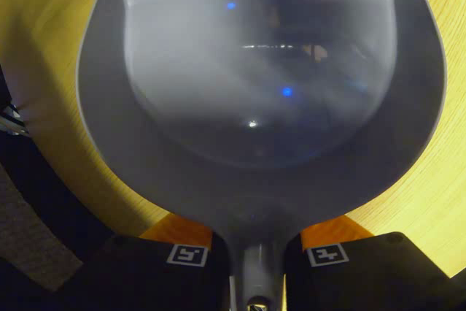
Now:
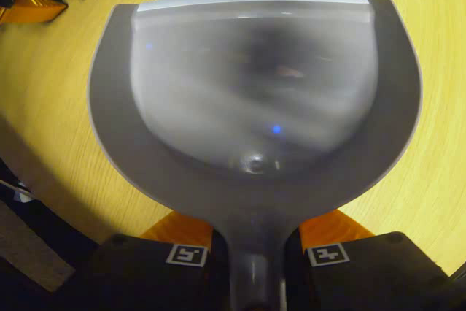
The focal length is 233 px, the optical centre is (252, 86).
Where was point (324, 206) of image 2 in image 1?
on the gripper
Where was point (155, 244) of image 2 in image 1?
on the gripper
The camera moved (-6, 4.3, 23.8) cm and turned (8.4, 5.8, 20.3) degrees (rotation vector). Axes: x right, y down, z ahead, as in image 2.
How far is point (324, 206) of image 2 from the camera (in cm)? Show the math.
Match in image 1: it moves with the camera, so can't triangulate
Depth by eye ≈ 9.1 cm
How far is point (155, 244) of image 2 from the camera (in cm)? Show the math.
Match in image 1: it moves with the camera, so can't triangulate
Depth by eye ≈ 6.1 cm
